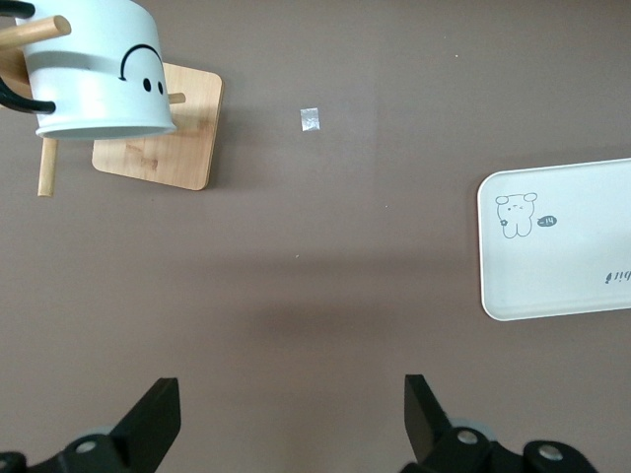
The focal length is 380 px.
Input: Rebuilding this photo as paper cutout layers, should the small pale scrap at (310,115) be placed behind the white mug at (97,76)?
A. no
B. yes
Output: B. yes
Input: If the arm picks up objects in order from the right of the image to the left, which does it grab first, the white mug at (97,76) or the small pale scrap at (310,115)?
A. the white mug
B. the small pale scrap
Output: B. the small pale scrap
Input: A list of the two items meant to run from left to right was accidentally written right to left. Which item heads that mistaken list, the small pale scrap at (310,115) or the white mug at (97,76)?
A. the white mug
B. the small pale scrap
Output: B. the small pale scrap
